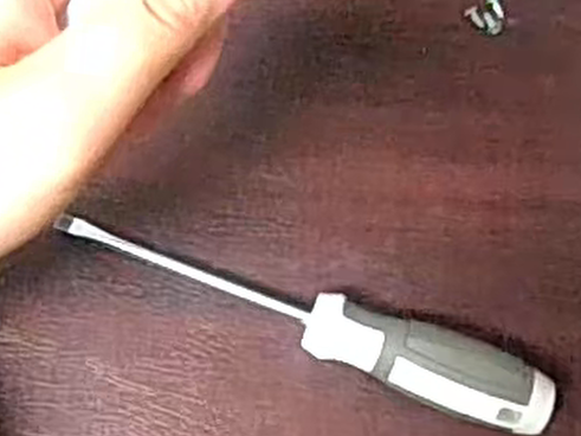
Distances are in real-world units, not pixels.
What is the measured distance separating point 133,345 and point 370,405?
9.0 centimetres

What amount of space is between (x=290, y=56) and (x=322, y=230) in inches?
3.03

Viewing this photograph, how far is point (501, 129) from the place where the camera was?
39.9 cm

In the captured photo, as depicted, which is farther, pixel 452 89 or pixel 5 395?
pixel 452 89

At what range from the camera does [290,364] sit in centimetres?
34.9

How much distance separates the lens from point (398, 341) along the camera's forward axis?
33.4 cm

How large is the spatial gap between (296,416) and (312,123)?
0.119 metres

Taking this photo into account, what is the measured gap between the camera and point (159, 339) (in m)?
0.345

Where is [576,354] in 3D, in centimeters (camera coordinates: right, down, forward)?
(10.6, 5.1, 36.1)

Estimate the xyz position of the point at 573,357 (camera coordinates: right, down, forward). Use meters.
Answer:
(0.105, 0.052, 0.361)

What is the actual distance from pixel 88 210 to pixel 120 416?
7.7 centimetres

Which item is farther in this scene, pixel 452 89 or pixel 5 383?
pixel 452 89

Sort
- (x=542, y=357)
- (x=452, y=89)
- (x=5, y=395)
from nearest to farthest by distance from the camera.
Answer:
(x=5, y=395)
(x=542, y=357)
(x=452, y=89)

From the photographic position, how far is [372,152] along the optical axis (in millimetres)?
387

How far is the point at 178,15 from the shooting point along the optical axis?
173mm

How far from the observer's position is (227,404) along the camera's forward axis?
34.1 centimetres

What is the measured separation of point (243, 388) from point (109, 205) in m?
0.085

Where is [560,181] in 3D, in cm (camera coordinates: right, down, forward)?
(10.9, -1.5, 39.1)

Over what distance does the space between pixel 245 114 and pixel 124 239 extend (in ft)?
0.244

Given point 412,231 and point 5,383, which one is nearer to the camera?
point 5,383

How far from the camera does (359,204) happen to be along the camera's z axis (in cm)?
37.7

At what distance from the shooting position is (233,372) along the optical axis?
13.58 inches

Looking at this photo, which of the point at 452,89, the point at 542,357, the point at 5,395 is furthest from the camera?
the point at 452,89
